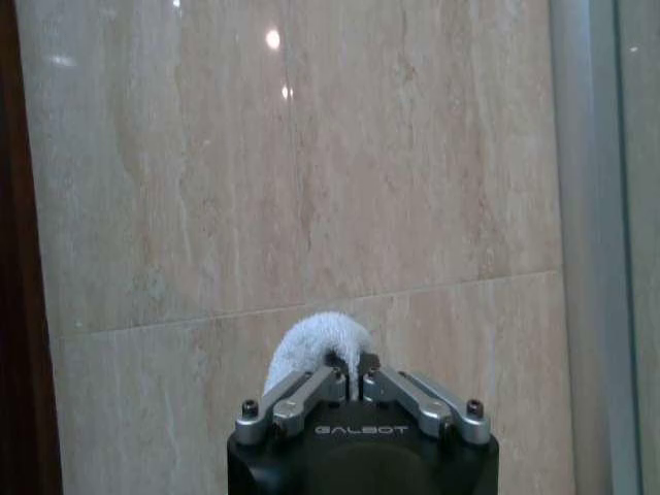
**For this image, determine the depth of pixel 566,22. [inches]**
11.2

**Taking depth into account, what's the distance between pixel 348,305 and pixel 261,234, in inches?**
3.5

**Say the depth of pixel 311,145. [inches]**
11.5

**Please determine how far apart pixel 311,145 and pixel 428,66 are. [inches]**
4.5

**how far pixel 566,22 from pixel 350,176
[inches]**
8.3

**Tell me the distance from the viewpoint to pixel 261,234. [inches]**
11.6

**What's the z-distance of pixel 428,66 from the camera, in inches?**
11.3

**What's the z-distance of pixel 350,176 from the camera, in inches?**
11.5

